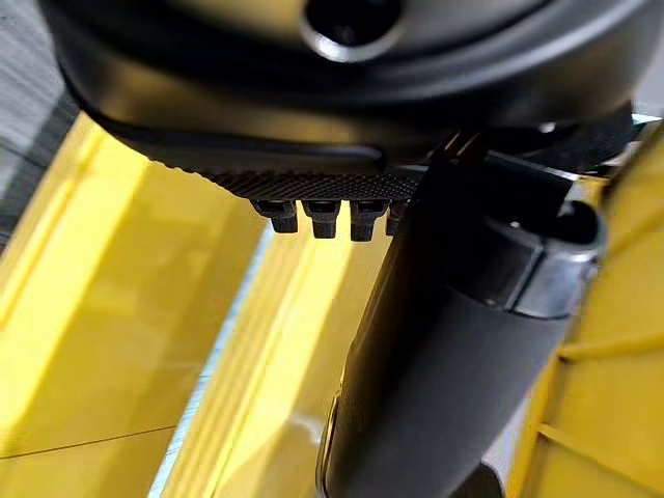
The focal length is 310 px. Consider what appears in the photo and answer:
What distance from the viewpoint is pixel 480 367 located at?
6.6 cm

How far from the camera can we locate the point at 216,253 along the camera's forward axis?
2.512 feet

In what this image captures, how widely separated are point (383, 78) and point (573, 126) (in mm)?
34

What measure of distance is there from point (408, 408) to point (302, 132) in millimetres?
67

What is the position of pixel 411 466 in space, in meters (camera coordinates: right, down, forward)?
(0.018, 0.056, 0.085)

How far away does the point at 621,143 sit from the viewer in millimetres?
56

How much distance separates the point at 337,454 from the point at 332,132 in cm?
9.3

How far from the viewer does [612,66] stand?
0.043 meters

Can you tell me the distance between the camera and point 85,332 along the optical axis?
1.777 ft

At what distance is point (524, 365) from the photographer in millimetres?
65

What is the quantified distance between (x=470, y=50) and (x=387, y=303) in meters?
0.050

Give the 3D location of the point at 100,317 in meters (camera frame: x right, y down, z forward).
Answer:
(-0.440, 0.100, 0.557)

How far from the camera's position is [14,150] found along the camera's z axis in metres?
0.525

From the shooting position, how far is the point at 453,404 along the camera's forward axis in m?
0.072

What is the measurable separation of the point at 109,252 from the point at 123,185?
118 millimetres

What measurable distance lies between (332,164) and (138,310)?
0.704 m

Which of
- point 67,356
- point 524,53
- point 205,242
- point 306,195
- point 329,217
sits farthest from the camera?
point 205,242

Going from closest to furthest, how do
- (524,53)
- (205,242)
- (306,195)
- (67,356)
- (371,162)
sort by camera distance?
1. (524,53)
2. (371,162)
3. (306,195)
4. (67,356)
5. (205,242)

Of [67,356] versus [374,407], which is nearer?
[374,407]

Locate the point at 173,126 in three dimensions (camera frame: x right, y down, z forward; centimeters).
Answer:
(-3.1, -2.4, 5.5)

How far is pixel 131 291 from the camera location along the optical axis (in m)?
0.595

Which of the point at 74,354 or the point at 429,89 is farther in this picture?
the point at 74,354

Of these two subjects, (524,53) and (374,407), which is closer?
(524,53)
